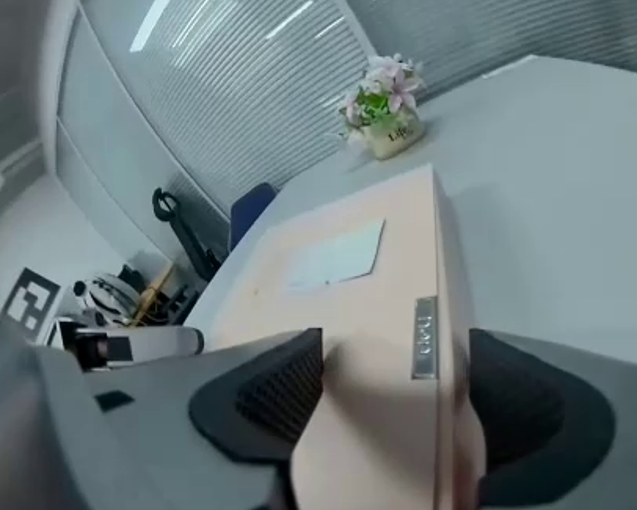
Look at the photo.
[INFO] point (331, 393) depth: 0.104m
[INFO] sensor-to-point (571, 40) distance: 0.235m
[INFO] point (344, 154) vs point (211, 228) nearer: point (344, 154)
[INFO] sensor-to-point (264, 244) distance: 0.234m
